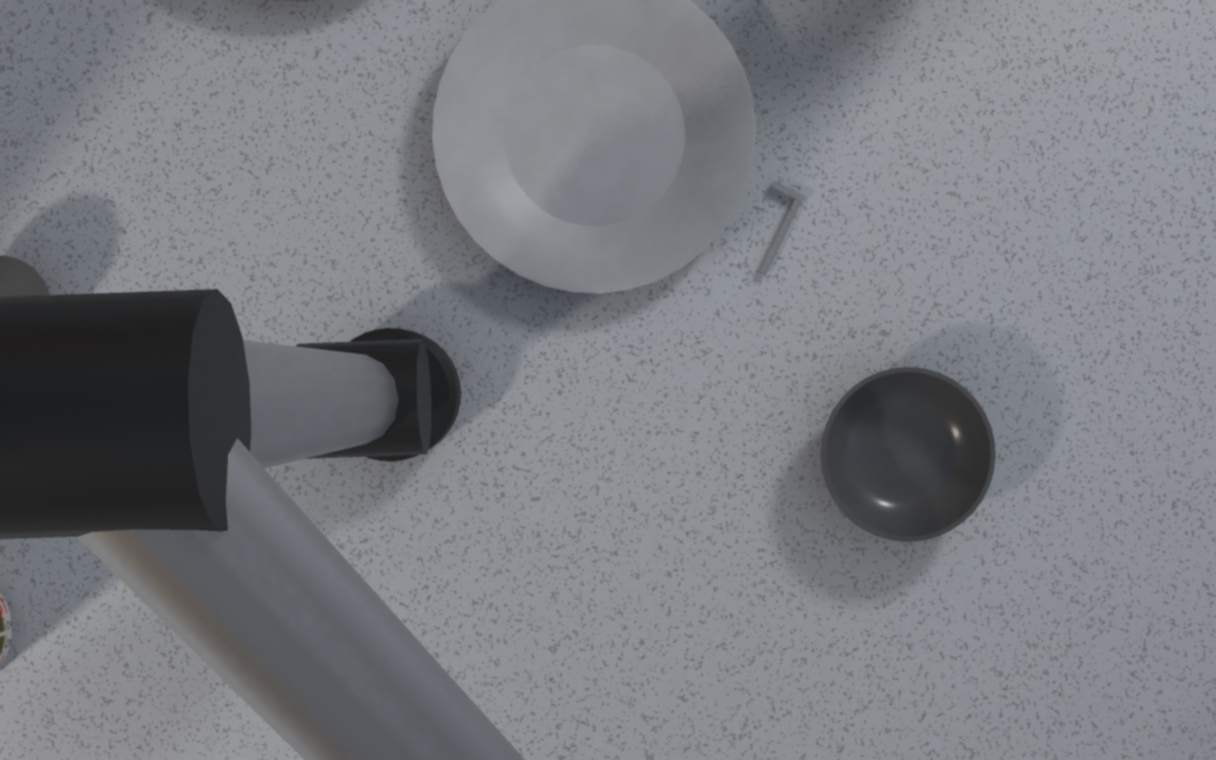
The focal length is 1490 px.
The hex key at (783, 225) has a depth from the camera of 917 millimeters.
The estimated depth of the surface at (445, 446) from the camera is 924 millimeters.
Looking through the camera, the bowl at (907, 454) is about 920 millimeters away.
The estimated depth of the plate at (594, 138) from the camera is 918 millimeters.
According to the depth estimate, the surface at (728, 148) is 907 millimeters from the camera.
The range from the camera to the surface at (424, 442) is 784 millimeters.
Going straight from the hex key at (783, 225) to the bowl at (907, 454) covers 161 millimeters.
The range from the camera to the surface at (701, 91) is 911 millimeters.
